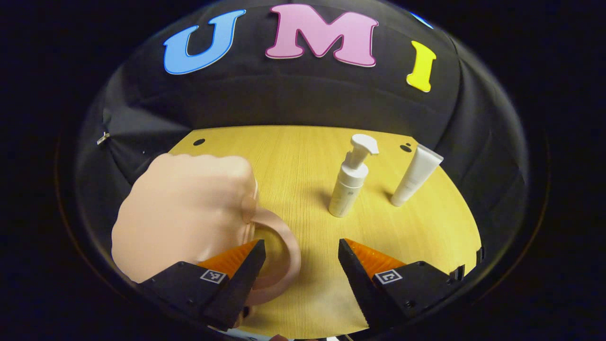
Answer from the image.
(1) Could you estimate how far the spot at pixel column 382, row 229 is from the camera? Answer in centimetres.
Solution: 26.9
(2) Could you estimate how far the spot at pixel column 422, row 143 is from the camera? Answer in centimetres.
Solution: 64.3
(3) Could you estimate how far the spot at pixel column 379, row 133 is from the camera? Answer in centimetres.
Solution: 58.6
